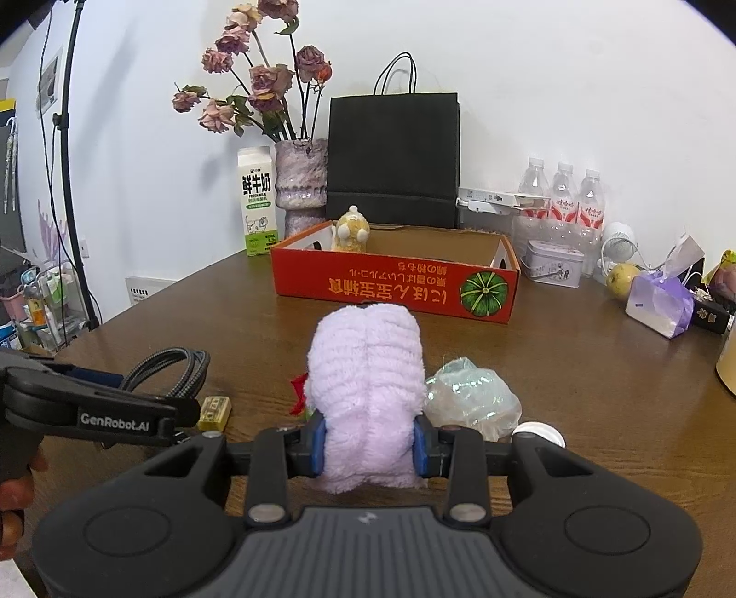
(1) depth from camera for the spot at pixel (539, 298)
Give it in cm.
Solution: I'd estimate 48.7cm.
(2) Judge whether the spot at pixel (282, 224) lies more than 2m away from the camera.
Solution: no
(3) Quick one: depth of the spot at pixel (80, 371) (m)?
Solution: The camera is 0.183m from the spot at pixel (80, 371).
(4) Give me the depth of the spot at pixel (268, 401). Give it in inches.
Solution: I'd say 10.9in.
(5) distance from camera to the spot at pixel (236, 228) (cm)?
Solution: I'd estimate 87.0cm.
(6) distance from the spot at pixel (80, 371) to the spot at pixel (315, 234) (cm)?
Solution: Around 45.2cm.
